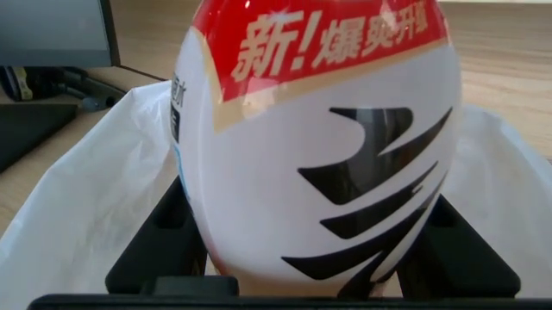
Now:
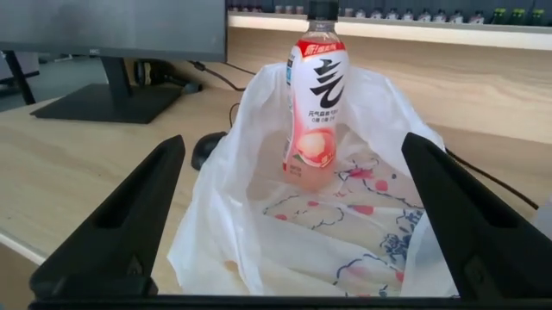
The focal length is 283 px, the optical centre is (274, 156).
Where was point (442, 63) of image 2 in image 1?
[517, 47]
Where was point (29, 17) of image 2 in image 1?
out of view
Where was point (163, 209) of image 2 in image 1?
on the gripper
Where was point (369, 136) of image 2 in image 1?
hidden
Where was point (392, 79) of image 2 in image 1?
hidden
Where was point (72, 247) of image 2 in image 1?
on the gripper
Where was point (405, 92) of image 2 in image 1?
hidden
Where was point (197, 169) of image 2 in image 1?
out of view
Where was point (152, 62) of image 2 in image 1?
[28, 64]
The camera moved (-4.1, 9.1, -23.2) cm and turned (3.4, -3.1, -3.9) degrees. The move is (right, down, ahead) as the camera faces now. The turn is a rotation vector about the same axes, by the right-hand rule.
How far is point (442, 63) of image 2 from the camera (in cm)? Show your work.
In image 1: (517, 47)
Lens distortion: small
With the camera's turn undone = (517, 47) rotated by (-3.4, 3.1, 3.9) degrees = (546, 79)
Disparity in x = 546 - 442 = 104 px
Pixels from centre = 546 - 274 = 272 px
Depth = (focal length * move right - pixels from centre * move ahead) / disparity = (283 * (-4.1) - 272 * (-23.2)) / 104 = (-1160.3 - (-6310.4)) / 104 = 5150.1 / 104 = 49.5 cm
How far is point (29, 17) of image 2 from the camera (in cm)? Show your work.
In image 1: out of view, so can't triangulate
Depth ≈ 52.2 cm
